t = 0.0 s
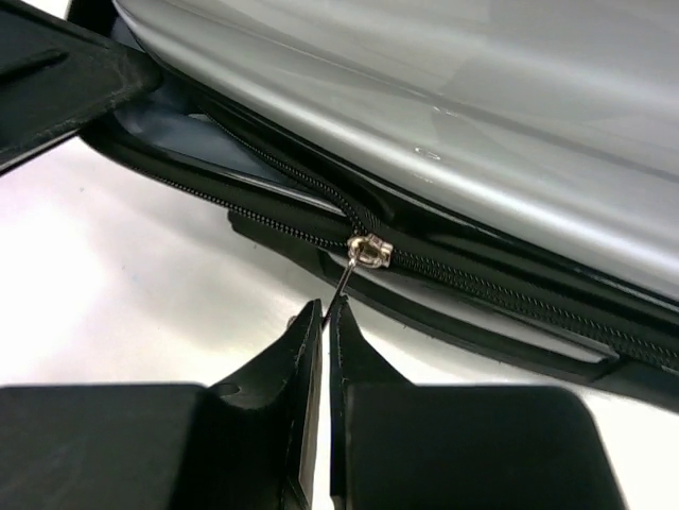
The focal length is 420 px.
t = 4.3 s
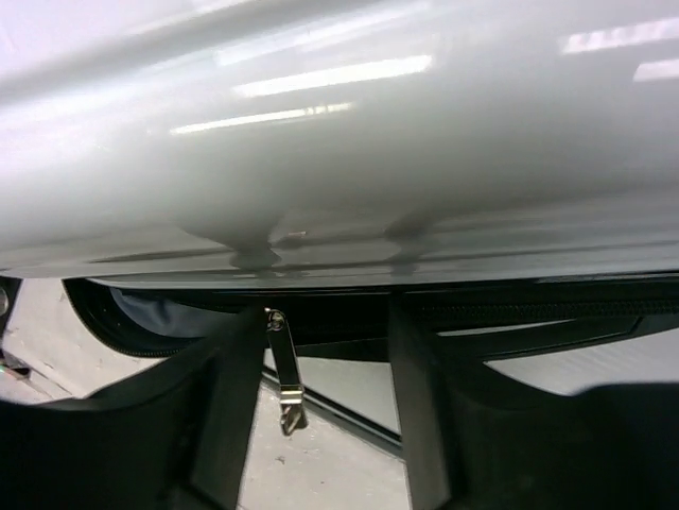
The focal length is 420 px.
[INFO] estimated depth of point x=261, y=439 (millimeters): 294
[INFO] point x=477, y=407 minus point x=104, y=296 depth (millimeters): -159
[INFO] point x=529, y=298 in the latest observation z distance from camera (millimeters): 165
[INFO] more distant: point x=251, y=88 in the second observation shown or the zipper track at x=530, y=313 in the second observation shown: zipper track at x=530, y=313 in the second observation shown
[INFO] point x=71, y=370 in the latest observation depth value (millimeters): 345
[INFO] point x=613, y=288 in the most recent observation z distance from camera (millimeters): 155
